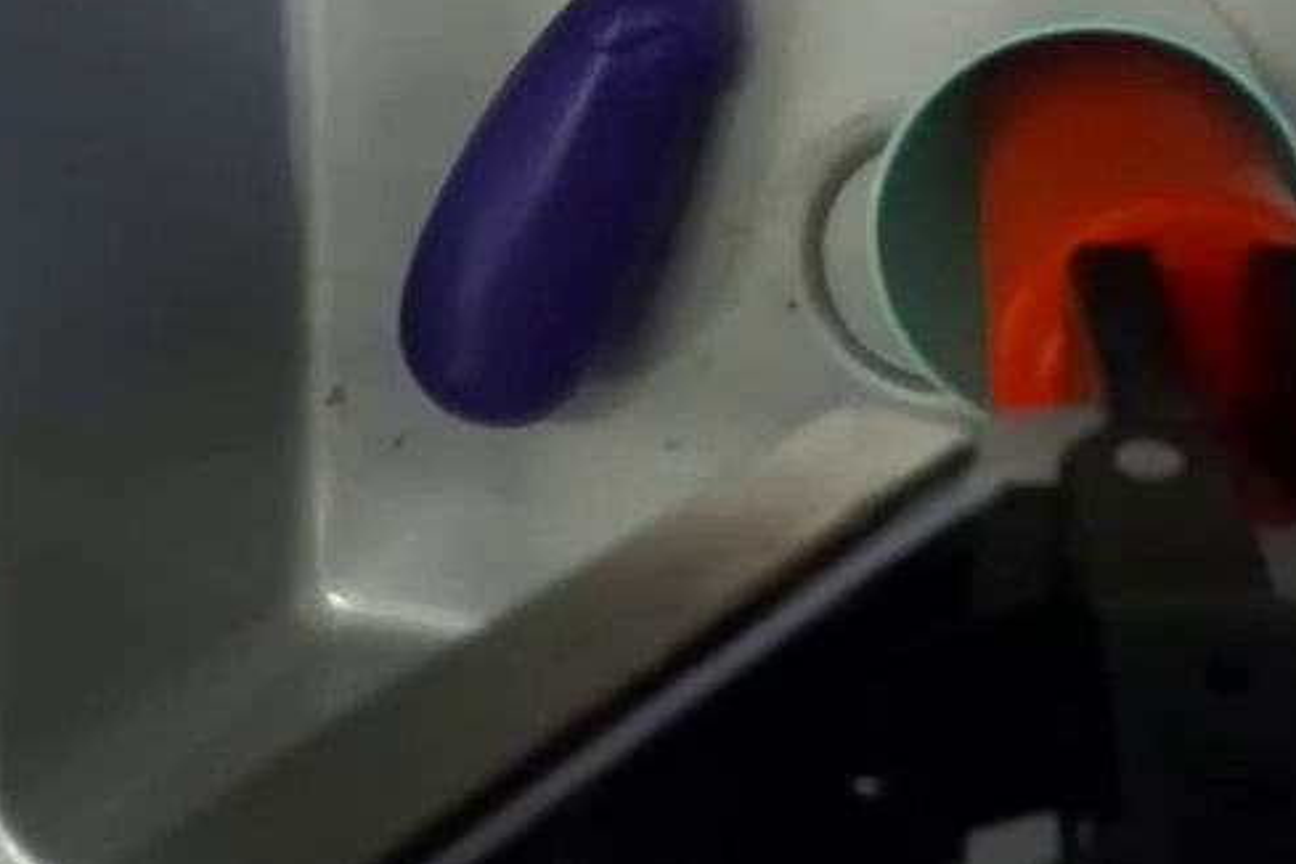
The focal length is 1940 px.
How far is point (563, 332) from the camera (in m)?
0.288
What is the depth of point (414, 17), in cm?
30.6
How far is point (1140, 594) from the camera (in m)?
0.105
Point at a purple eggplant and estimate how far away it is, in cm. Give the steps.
Pixel: (560, 194)
Opposite edges: (491, 101), (687, 188)
Apparent size = √((687 - 491)² + (188 - 101)²) = 214 px
Physical size ≈ 3.1 cm
Distance from the camera = focal length × physical size / apparent size = 1940 × 3.1 / 214 = 28.1 cm
